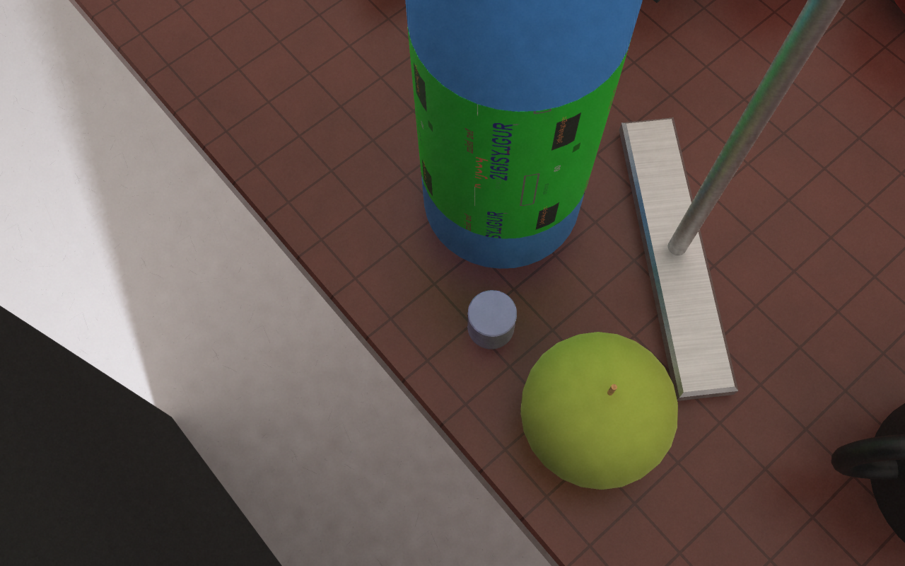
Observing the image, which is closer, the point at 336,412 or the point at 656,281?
the point at 656,281

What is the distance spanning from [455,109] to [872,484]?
0.28 m

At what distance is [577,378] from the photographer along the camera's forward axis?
0.36 metres

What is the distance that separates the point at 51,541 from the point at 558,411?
31.2 cm

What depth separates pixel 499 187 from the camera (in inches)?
14.43

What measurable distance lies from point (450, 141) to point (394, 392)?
3.056ft

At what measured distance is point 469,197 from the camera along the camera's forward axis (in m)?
0.39

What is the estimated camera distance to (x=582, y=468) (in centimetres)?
36.6

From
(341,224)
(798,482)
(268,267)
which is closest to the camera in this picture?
(798,482)

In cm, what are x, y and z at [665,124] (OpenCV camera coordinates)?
(12.0, -8.9, 47.2)

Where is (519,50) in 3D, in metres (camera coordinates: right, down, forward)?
(0.022, -0.077, 0.276)

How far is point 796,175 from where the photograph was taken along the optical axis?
1.552ft

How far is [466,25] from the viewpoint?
0.27 metres

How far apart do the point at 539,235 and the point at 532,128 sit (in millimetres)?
107

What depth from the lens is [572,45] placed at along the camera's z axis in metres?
0.28

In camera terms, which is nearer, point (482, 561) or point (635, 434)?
point (635, 434)

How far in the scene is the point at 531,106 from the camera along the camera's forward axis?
0.31 meters

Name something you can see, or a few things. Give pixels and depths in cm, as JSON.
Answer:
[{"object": "cylinder", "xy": [491, 319], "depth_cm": 41.9}]
